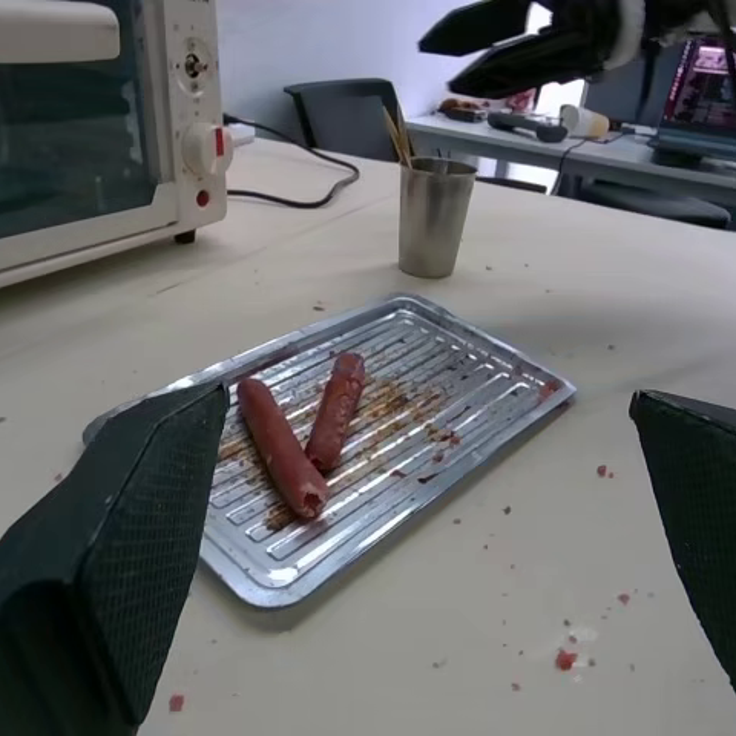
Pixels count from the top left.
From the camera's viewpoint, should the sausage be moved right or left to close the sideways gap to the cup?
Right.
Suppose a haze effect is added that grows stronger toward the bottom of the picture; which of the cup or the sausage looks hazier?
The sausage.
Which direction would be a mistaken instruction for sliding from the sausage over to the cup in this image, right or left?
Left.
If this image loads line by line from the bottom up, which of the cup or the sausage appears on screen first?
The sausage.
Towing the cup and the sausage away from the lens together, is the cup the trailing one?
No.
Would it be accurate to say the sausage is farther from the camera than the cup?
No.
